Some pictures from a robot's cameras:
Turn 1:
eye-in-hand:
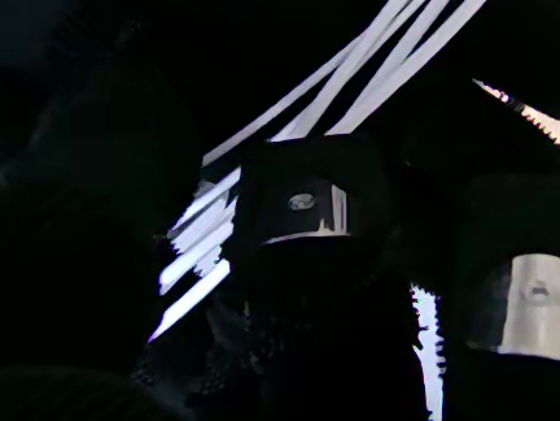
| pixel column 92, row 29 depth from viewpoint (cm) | 11 |
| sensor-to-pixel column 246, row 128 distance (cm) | 12 |
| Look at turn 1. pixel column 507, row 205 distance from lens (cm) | 8 |
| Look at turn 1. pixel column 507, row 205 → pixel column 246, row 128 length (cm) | 5 |
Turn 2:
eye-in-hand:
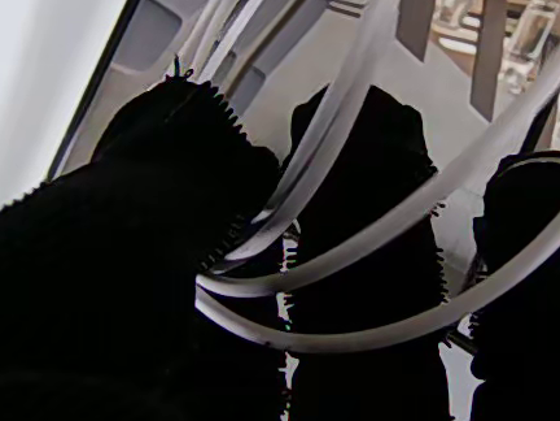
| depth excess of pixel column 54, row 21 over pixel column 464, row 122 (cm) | 99 |
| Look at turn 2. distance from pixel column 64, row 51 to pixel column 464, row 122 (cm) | 124 |
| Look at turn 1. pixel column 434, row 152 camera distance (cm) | 12 |
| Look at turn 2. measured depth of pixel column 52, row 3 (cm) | 159 |
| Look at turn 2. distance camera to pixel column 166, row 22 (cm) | 96 |
